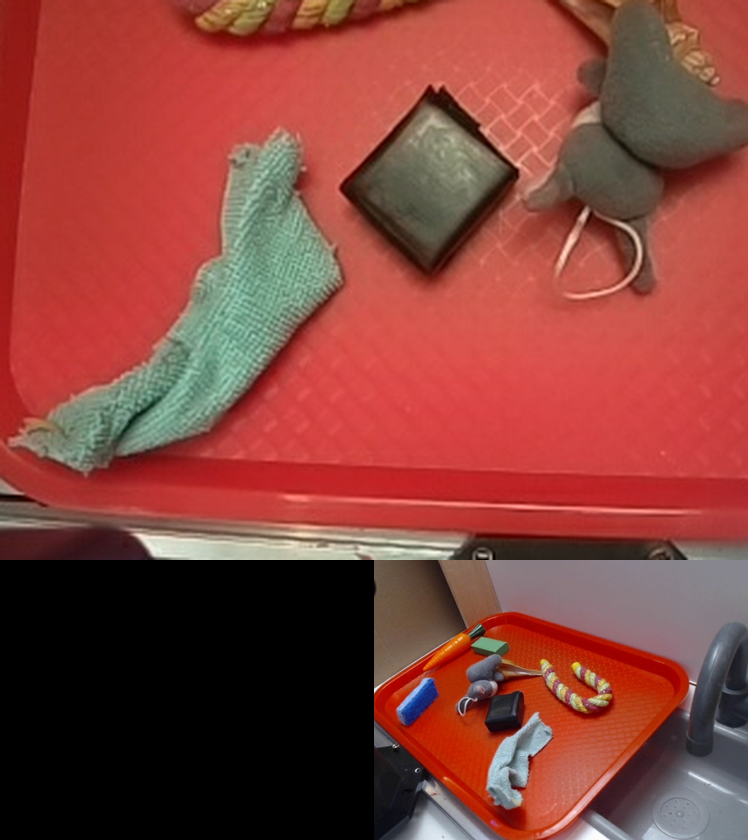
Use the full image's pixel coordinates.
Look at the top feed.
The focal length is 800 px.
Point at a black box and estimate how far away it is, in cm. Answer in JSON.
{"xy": [428, 182], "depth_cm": 26.2}
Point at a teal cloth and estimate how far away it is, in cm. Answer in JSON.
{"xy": [201, 312], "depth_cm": 27.0}
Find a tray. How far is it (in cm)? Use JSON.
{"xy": [517, 484], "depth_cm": 27.1}
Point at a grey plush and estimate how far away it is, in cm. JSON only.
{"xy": [647, 131], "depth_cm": 24.5}
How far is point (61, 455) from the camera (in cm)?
26.5
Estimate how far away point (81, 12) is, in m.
0.295
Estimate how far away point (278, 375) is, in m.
0.279
